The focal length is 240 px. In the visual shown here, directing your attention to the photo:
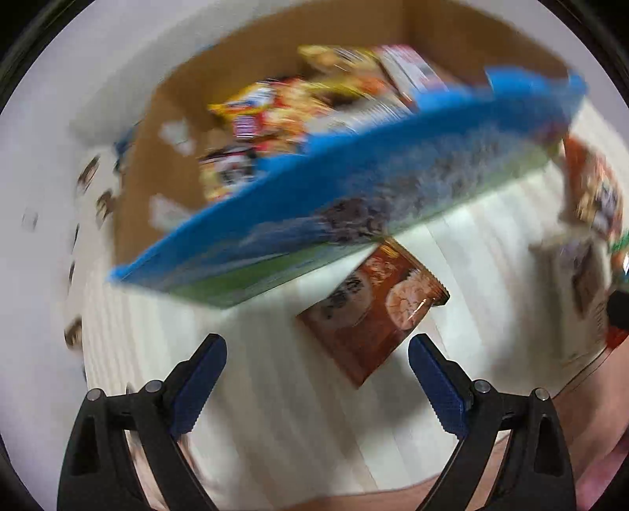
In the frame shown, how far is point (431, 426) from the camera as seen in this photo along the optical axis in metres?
0.121

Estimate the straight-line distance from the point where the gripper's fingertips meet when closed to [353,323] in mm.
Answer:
32

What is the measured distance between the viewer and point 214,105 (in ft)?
0.714

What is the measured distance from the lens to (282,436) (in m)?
0.141

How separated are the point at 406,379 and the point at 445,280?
0.069 meters

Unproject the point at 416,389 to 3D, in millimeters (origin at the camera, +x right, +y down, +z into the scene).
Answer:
(64, 78, 130)

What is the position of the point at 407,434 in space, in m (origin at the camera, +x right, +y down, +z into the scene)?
(0.060, 0.111, 0.124)

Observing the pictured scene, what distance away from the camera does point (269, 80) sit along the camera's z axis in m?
0.214

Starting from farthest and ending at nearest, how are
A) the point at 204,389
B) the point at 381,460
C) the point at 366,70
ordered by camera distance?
the point at 366,70
the point at 381,460
the point at 204,389

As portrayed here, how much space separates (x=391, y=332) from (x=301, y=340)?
0.195 feet

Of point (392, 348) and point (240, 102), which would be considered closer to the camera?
point (392, 348)

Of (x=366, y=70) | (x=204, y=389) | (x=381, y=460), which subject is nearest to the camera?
(x=204, y=389)

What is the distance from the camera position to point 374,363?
14.2 centimetres

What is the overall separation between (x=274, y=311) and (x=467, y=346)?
0.133m

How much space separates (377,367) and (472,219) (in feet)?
0.400

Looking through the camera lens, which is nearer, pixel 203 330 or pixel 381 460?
pixel 381 460

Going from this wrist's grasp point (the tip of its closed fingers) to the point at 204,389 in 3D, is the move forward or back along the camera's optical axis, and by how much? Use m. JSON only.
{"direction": "back", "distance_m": 0.049}

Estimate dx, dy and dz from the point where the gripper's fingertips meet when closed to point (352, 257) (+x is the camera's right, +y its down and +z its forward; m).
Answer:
(0.025, -0.042, 0.034)

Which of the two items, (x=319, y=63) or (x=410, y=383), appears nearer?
(x=410, y=383)

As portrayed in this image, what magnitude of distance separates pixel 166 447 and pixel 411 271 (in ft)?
0.509

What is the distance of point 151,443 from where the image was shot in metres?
0.040

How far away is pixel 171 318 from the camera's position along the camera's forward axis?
0.181 metres

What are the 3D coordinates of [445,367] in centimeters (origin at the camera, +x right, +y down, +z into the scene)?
(5.0, 3.9, 7.9)

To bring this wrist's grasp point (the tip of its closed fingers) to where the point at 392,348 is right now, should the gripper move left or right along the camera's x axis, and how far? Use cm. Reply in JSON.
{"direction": "right", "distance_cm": 4.8}

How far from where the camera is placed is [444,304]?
0.139m

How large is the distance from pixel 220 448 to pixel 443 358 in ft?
0.598

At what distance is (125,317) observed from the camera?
0.614 ft
